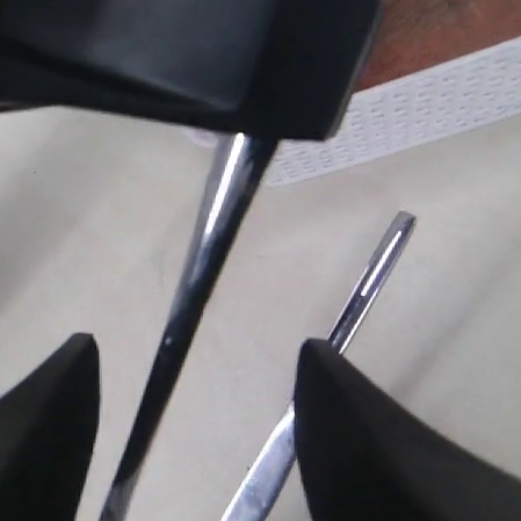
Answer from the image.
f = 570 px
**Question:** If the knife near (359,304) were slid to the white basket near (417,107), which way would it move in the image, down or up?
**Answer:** up

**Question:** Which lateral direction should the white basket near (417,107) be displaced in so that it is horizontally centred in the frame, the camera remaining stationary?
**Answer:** left

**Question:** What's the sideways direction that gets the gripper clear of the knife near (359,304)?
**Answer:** left

